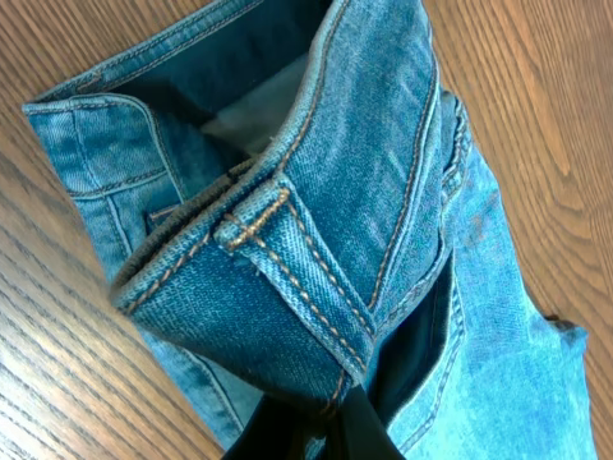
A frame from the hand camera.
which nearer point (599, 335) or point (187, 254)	Point (187, 254)
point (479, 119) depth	26.4 cm
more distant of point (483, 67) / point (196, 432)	Point (483, 67)
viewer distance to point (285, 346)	8.3 cm
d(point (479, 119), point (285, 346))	23.4 cm
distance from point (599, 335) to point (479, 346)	15.3 cm
